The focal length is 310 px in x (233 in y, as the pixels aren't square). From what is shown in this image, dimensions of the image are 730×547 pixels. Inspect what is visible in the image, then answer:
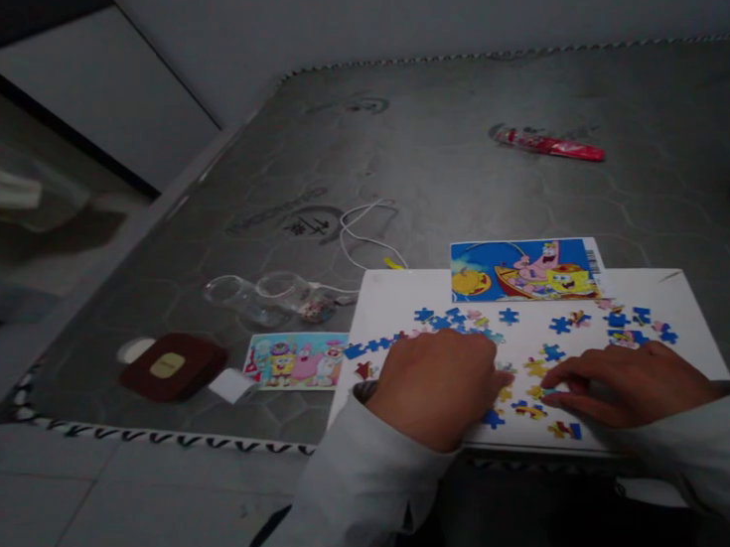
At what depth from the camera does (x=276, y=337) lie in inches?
18.90

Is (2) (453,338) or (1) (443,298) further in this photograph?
(1) (443,298)

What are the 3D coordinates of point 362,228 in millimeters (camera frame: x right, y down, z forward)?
(-2, -111, 599)

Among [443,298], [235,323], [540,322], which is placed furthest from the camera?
[235,323]

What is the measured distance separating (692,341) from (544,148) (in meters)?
0.597

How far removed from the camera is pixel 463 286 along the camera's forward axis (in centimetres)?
31.9

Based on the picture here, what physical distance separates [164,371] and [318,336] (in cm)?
22.1

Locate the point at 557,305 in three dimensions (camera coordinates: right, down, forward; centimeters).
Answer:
(19.2, 4.2, 27.5)

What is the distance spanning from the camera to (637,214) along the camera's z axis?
46.4 cm

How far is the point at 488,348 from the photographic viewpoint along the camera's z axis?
20.7 centimetres

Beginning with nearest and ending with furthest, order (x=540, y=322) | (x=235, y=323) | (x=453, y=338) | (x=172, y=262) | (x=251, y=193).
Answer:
(x=453, y=338) < (x=540, y=322) < (x=235, y=323) < (x=172, y=262) < (x=251, y=193)

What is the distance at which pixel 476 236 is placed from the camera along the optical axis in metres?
0.523

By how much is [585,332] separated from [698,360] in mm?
96

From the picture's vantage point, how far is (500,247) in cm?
33.5

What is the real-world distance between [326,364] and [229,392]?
5.15 inches

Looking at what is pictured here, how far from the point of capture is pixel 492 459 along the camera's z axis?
1.018 feet

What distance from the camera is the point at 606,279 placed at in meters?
0.276

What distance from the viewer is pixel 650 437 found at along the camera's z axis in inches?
5.75

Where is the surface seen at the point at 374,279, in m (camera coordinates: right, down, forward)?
(0.012, 0.009, 0.357)

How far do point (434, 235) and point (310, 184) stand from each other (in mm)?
349

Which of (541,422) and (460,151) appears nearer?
(541,422)

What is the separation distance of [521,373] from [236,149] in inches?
38.27

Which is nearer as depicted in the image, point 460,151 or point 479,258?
point 479,258
